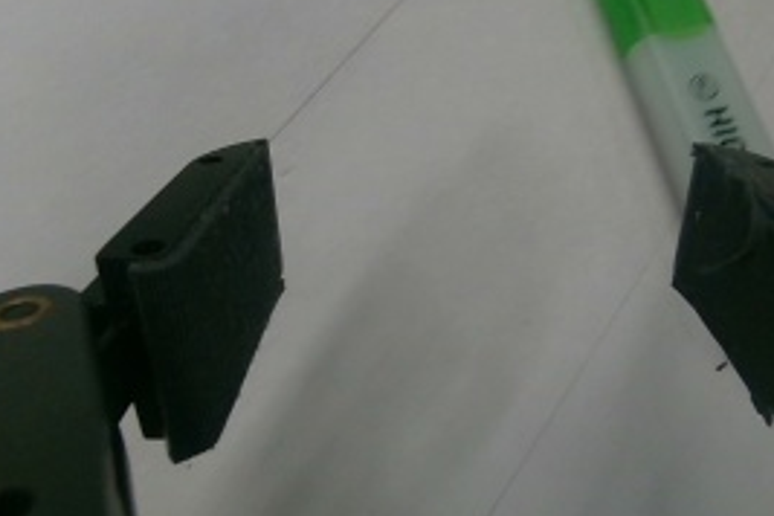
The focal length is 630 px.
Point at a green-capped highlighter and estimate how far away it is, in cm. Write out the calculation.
Location: (688, 85)
Edge pixels: (626, 66), (715, 25)
Size in pixels = sqrt((715 - 626)^2 + (66 - 25)^2) = 98 px
True size: about 2.4 cm
Distance from the camera = focal length * true size / size in pixels = 630 * 2.4 / 98 = 15.4 cm
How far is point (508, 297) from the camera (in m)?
0.146
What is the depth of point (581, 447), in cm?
13.8
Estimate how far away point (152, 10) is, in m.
0.165
